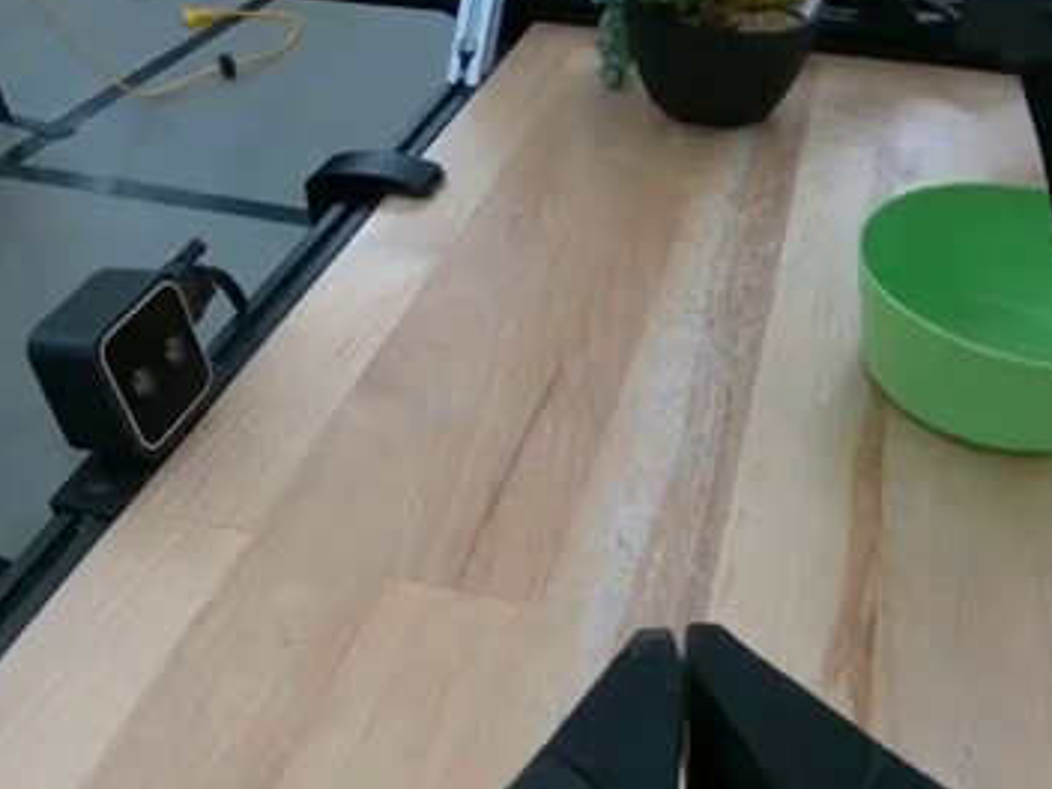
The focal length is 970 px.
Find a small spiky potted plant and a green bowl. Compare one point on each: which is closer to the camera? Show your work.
Small spiky potted plant: pixel (706, 13), depth ≈ 44.5 cm
Green bowl: pixel (1026, 333), depth ≈ 36.1 cm
Compare the depths: 36.1 < 44.5
Closer to the camera: green bowl
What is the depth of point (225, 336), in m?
0.350
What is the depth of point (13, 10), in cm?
229.0
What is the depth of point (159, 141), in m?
2.070
